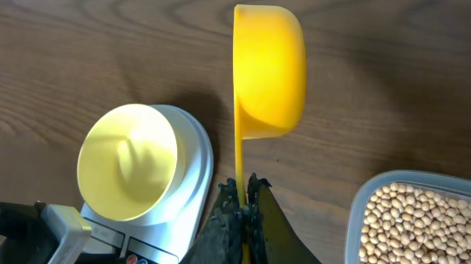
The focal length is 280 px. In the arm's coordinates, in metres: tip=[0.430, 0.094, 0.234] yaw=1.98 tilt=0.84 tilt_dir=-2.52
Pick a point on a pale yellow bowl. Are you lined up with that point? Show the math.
Pale yellow bowl: pixel (129, 164)
Going straight down, the gripper lands at: (288, 217)
Error right in the picture ≈ -0.180 m
Error up in the picture ≈ 0.058 m
Picture right, in the arm's axes = (cos(yaw), sin(yaw)) = (cos(1.98), sin(1.98)) = (-0.398, 0.917)
Picture up, in the arm's axes = (-sin(yaw), cos(yaw)) = (-0.917, -0.398)
Move = error right × picture right + error up × picture up = -0.180 × (-0.398, 0.917) + 0.058 × (-0.917, -0.398) = (0.018, -0.188) m
Target = tip + move = (0.430, 0.094) + (0.018, -0.188) = (0.448, -0.094) m
Length of the move = √(0.018² + (-0.188)²) = 0.189 m
Lined up (within 0.02 m)? 0.189 ≥ 0.02, so no
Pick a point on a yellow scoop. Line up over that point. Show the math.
Yellow scoop: pixel (272, 121)
Going straight down, the gripper lands at: (288, 217)
Error right in the picture ≈ 0.013 m (measured in the arm's xy plane; from this camera angle, the point appears left of the landing spot)
Error up in the picture ≈ 0.032 m
Picture right, in the arm's axes = (cos(yaw), sin(yaw)) = (cos(1.98), sin(1.98)) = (-0.398, 0.917)
Picture up, in the arm's axes = (-sin(yaw), cos(yaw)) = (-0.917, -0.398)
Move = error right × picture right + error up × picture up = 0.013 × (-0.398, 0.917) + 0.032 × (-0.917, -0.398) = (-0.035, -0.001) m
Target = tip + move = (0.430, 0.094) + (-0.035, -0.001) = (0.395, 0.093) m
Length of the move = √((-0.035)² + (-0.001)²) = 0.035 m
Lined up already (within 0.02 m)? 0.035 ≥ 0.02, so no
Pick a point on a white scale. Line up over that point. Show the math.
White scale: pixel (150, 239)
Going straight down, the gripper lands at: (288, 217)
Error right in the picture ≈ -0.155 m
Error up in the picture ≈ -0.023 m
Picture right, in the arm's axes = (cos(yaw), sin(yaw)) = (cos(1.98), sin(1.98)) = (-0.398, 0.917)
Picture up, in the arm's axes = (-sin(yaw), cos(yaw)) = (-0.917, -0.398)
Move = error right × picture right + error up × picture up = -0.155 × (-0.398, 0.917) + (-0.023) × (-0.917, -0.398) = (0.083, -0.133) m
Target = tip + move = (0.430, 0.094) + (0.083, -0.133) = (0.513, -0.039) m
Length of the move = √(0.083² + (-0.133)²) = 0.157 m
Lined up already (within 0.02 m)? 0.157 ≥ 0.02, so no
